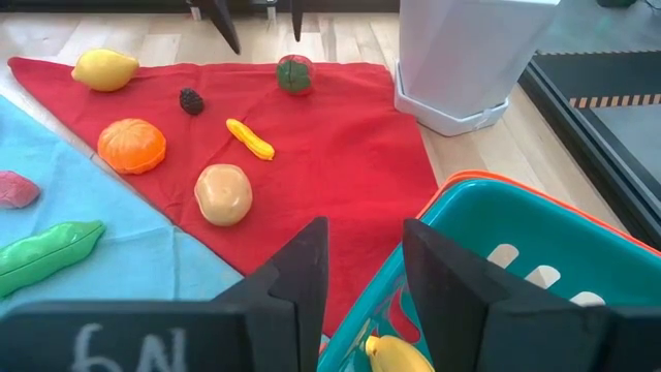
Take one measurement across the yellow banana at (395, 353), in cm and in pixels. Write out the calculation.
True size ~ 3.3 cm
Endpoints: (367, 353), (421, 353)
Apparent size = 421 - 367 = 54 px
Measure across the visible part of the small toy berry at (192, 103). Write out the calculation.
True size ~ 2.7 cm
Endpoints: (181, 91), (200, 111)
Apparent size = sqrt((200 - 181)**2 + (111 - 91)**2) = 28 px
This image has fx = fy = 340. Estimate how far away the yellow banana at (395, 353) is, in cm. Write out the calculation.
Depth = focal length * true size / apparent size = 340 * 3.3 / 54 = 20.8 cm
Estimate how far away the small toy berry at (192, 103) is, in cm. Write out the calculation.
Depth = focal length * true size / apparent size = 340 * 2.7 / 28 = 32.8 cm
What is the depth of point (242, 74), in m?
0.386
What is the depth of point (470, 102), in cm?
32.5
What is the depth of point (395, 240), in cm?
27.0
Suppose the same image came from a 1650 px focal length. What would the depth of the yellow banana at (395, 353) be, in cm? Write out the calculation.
Depth = focal length * true size / apparent size = 1650 * 3.3 / 54 = 100.8 cm
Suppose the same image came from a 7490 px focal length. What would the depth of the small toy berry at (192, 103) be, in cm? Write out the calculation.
Depth = focal length * true size / apparent size = 7490 * 2.7 / 28 = 722.2 cm
